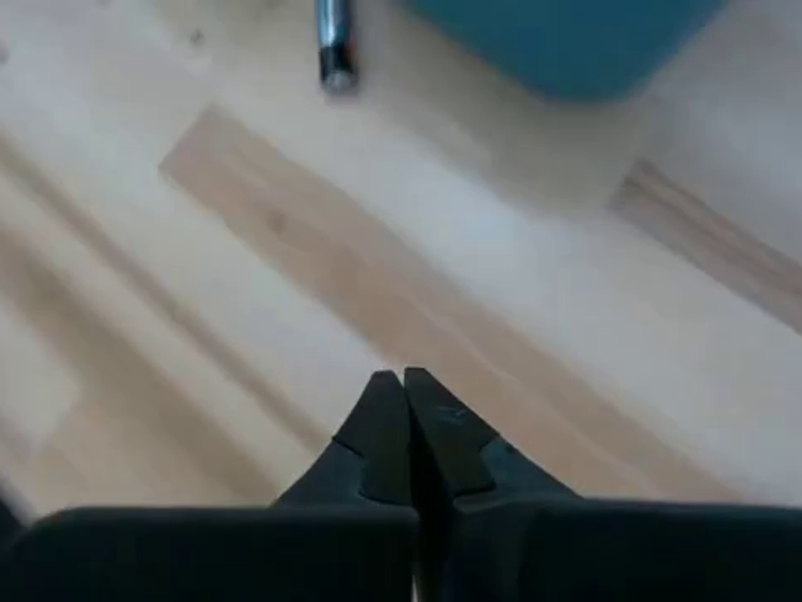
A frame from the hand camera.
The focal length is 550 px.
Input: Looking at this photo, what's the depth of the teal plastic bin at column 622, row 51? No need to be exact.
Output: I'd say 161 millimetres.
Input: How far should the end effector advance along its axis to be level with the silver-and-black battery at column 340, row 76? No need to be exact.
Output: About 136 millimetres, forward only.
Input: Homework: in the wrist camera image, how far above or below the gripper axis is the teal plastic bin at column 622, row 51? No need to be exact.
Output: Nudge it 70 millimetres up.
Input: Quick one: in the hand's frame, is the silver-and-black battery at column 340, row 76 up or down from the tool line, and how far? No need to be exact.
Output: Looks like 65 millimetres up.
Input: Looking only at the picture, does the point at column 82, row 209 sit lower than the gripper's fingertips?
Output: No.
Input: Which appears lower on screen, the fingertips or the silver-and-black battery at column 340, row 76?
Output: In the image, the fingertips appear lower than the silver-and-black battery at column 340, row 76.
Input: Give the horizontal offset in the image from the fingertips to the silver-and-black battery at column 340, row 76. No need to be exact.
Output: Roughly 9 millimetres left for the silver-and-black battery at column 340, row 76.
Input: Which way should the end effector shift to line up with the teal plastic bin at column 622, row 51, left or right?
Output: My answer: right.
